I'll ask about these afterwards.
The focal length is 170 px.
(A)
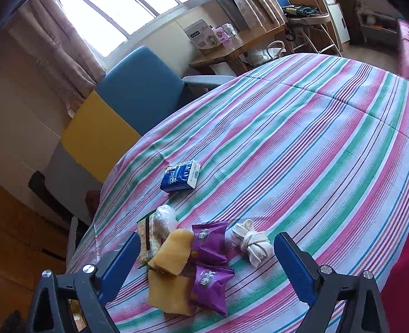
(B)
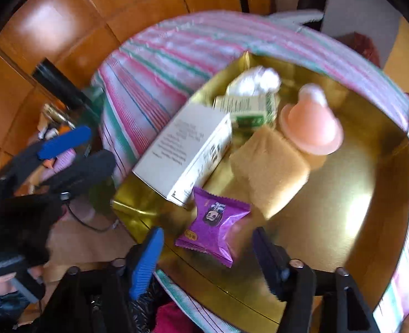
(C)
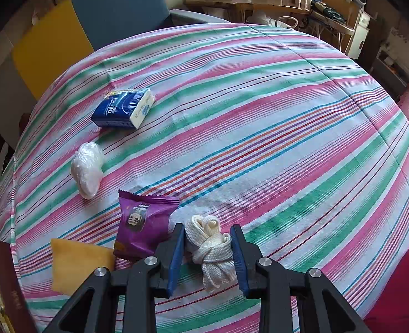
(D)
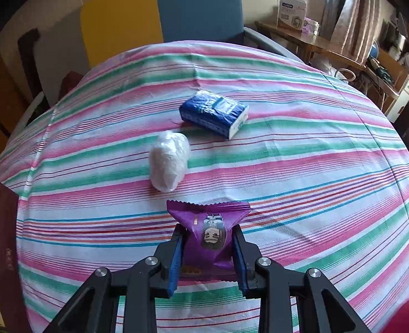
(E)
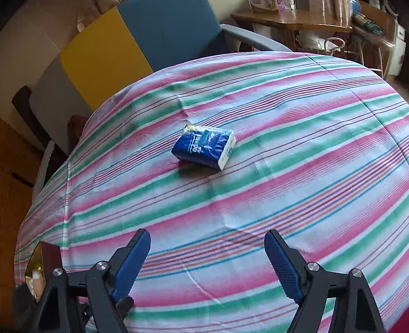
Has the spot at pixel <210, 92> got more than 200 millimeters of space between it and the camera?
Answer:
yes
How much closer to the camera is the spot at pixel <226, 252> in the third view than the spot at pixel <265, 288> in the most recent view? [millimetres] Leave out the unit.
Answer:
33
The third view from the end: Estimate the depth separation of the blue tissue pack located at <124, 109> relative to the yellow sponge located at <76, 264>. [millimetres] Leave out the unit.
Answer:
76
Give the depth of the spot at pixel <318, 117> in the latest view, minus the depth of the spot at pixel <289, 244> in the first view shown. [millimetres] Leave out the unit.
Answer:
128
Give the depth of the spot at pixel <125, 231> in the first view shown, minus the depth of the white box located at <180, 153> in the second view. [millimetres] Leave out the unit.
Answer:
215
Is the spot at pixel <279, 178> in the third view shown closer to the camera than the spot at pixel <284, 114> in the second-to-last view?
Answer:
yes
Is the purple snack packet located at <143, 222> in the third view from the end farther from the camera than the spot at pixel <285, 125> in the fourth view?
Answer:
no
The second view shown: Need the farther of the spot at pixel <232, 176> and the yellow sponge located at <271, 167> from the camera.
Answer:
spot at pixel <232, 176>
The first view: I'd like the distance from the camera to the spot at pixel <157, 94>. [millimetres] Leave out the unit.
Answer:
840
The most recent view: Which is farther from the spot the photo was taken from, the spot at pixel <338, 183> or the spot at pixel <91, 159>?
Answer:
spot at pixel <91, 159>
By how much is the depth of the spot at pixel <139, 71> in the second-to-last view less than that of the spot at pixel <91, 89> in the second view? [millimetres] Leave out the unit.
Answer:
165
